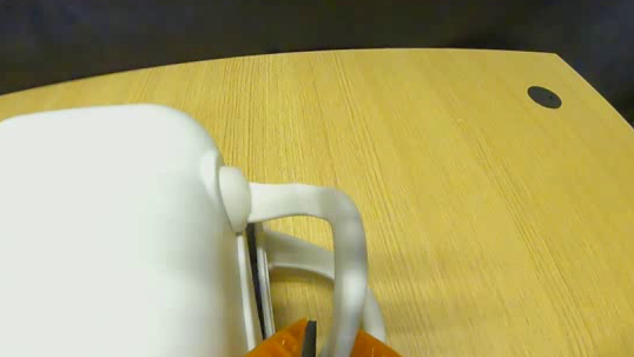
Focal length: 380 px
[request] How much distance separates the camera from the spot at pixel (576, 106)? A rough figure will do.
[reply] Approx. 44 cm
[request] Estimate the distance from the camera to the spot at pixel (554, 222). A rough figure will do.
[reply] Approx. 30 cm
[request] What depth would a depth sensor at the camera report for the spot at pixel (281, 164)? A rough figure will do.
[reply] Approx. 36 cm
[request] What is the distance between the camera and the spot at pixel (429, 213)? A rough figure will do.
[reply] Approx. 31 cm
